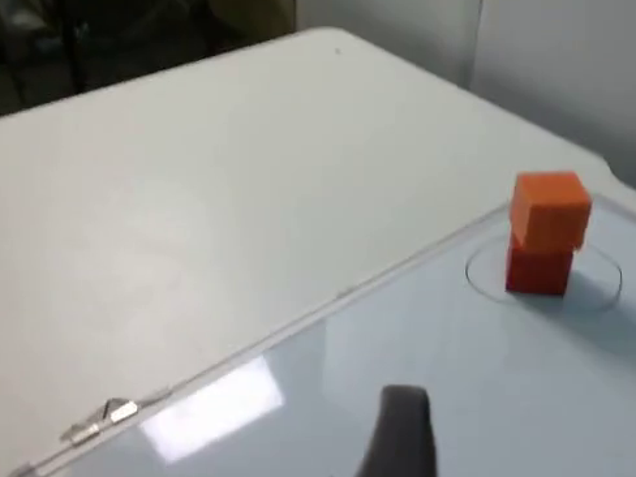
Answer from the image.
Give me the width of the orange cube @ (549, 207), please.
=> 6.4 centimeters.
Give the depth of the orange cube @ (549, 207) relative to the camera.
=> 61.6 centimeters.
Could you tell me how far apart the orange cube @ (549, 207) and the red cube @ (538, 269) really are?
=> 6.4 centimeters.
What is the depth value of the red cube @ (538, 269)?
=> 65.7 centimeters.
